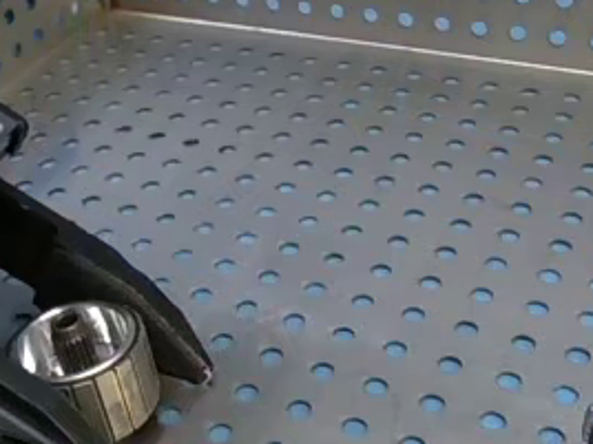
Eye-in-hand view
Input: Guess how far point [510, 230] is from the lens. [cm] Answer in JSON.
Output: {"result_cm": 27.4}
Input: Point [437, 71] is less than 17 centimeters from camera, true? Answer in JSON.
Output: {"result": false}
Input: Find the distance between point [383, 259] and the camera. [cm] Answer in JSON.
Output: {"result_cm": 26.3}
